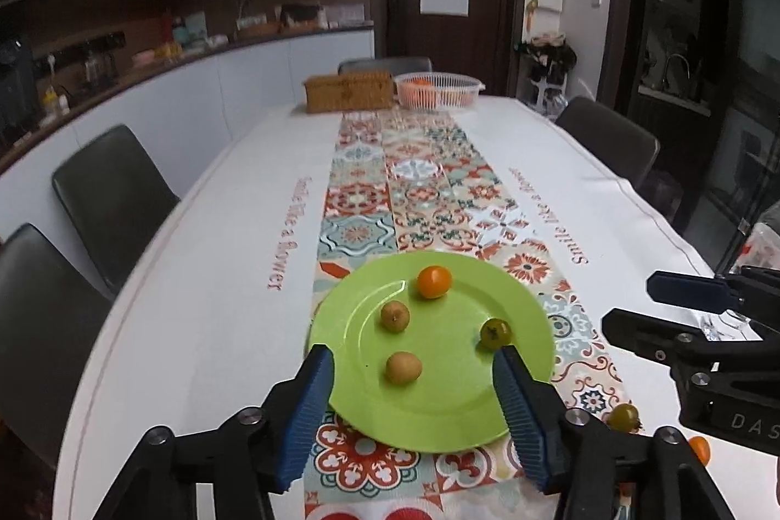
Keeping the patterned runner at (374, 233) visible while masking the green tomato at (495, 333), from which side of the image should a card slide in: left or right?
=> right
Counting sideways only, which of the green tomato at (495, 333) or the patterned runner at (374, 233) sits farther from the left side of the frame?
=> the green tomato
